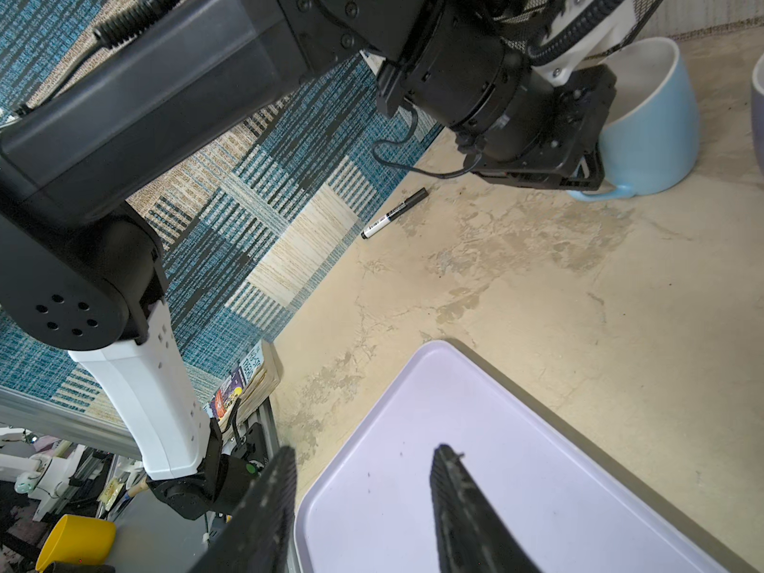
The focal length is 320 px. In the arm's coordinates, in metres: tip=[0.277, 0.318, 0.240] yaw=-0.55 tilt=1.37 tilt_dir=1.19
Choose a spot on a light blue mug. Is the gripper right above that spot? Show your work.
Light blue mug: at (650, 134)
Where the gripper would land: (576, 572)
Error right in the picture ≈ 0.186 m
Error up in the picture ≈ 0.221 m
Picture right, in the arm's axes = (cos(yaw), sin(yaw)) = (cos(-0.55), sin(-0.55)) = (0.853, -0.523)
Picture up, in the arm's axes = (-sin(yaw), cos(yaw)) = (0.523, 0.853)
Move = error right × picture right + error up × picture up = 0.186 × (0.853, -0.523) + 0.221 × (0.523, 0.853) = (0.274, 0.091) m
New position = tip + move = (0.277, 0.318) + (0.274, 0.091) = (0.551, 0.409) m
Distance to move = √(0.274² + 0.091²) = 0.289 m
Lined up (within 0.02 m)? 0.289 ≥ 0.02, so no
